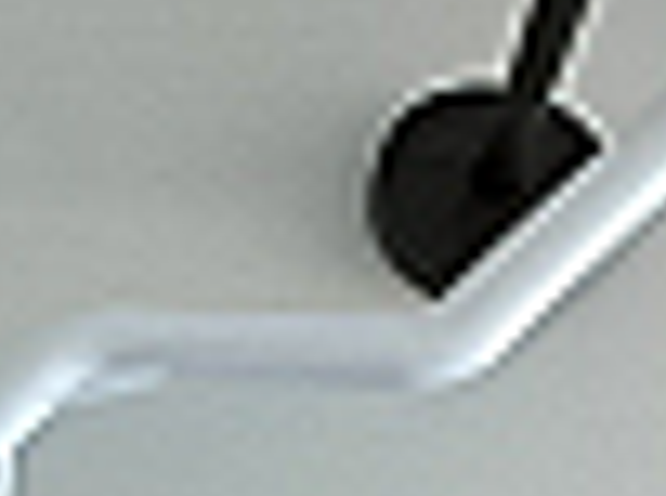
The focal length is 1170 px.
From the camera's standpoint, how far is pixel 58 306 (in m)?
0.181

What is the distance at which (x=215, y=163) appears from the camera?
0.195 metres

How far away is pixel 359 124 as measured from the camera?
20.1 centimetres

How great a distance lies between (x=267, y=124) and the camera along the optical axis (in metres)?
0.199

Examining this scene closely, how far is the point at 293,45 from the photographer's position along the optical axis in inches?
8.12

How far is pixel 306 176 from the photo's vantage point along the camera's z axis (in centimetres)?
19.6

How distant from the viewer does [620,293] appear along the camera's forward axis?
0.191 metres

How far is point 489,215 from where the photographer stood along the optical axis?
0.635 ft
